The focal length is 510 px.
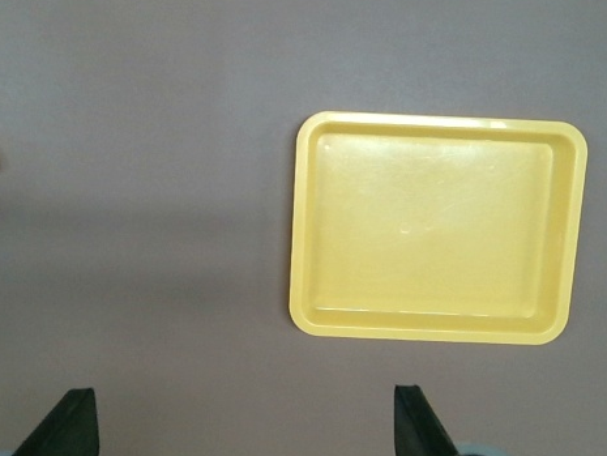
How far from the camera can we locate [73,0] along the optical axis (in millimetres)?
561

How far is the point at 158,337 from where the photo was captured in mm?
629

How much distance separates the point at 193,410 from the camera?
2.120 feet

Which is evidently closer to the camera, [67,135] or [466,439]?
[67,135]

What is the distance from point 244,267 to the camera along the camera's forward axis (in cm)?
61.9

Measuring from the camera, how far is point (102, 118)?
58.3 cm

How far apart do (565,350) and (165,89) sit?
58.7cm

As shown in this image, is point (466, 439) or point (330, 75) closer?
point (330, 75)

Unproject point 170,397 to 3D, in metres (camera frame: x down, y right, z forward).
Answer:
(0.217, -0.170, 0.642)

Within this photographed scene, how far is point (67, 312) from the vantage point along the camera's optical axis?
620 mm

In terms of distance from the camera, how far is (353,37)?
57.9cm

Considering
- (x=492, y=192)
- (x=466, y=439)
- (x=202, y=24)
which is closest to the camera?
(x=202, y=24)

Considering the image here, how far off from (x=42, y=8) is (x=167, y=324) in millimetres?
403

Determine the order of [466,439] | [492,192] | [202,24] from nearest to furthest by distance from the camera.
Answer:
[202,24] → [492,192] → [466,439]

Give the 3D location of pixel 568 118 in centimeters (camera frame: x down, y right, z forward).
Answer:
(-12.9, 31.1, 60.2)

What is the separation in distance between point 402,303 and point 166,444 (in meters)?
0.354

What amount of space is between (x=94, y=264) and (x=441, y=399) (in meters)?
0.467

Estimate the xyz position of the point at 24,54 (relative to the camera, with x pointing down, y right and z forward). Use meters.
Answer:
(-0.204, -0.328, 0.568)

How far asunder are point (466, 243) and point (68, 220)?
485 millimetres

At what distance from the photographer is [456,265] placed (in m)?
0.627

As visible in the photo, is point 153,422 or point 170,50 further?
point 153,422

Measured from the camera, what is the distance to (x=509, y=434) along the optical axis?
0.664 m

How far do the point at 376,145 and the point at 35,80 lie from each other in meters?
0.410
